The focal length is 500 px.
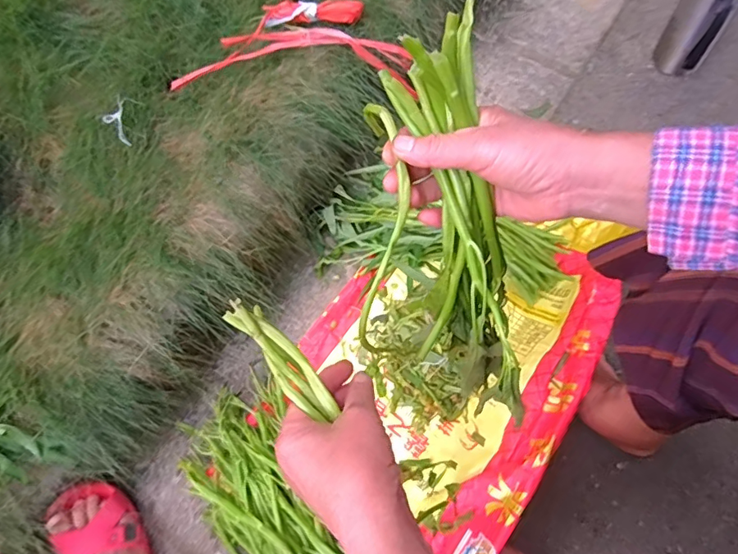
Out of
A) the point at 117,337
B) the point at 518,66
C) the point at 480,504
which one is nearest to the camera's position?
the point at 480,504

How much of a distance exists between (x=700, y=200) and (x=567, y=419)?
0.406m

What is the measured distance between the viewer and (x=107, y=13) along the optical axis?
0.913 meters

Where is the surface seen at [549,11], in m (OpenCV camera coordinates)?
(0.347, -0.506, 0.937)

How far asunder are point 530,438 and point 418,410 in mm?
169

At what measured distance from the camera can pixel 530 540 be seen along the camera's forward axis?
674 mm

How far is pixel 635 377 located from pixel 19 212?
95.0cm

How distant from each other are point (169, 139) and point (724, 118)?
0.932m

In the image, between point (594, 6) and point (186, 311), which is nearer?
point (186, 311)

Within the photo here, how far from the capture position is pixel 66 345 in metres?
0.704

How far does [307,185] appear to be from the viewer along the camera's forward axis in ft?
2.515

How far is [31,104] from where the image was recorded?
869 millimetres

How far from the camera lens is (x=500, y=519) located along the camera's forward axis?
0.593m

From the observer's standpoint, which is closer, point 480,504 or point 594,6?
point 480,504

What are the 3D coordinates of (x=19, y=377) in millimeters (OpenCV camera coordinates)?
(-464, 133, 682)

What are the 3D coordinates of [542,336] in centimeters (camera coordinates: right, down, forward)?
(24.4, 8.4, 68.5)

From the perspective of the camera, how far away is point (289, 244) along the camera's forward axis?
0.776 metres

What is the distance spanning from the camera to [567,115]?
33.92 inches

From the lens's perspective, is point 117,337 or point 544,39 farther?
point 544,39

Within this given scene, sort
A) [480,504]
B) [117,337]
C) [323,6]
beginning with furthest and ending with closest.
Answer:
[323,6], [117,337], [480,504]

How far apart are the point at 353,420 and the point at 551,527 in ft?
1.691

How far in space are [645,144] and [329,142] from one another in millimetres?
549

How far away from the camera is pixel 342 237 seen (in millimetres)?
838
